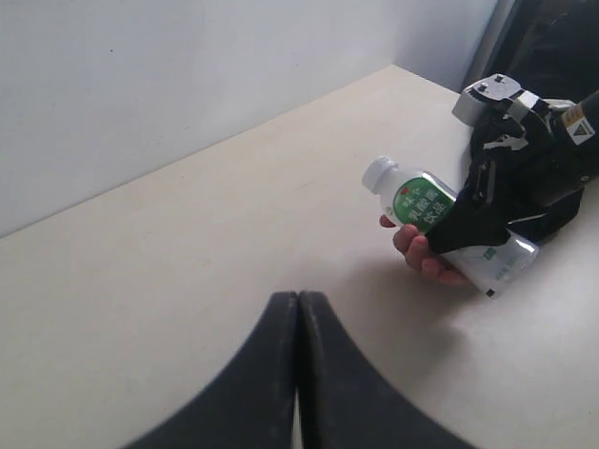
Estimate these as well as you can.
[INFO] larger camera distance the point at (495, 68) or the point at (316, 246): The point at (495, 68)
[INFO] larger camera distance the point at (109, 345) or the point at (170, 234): The point at (170, 234)
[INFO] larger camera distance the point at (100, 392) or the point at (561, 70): The point at (561, 70)
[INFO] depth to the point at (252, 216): 55.6 cm
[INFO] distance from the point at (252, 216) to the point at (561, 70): 44.0 cm
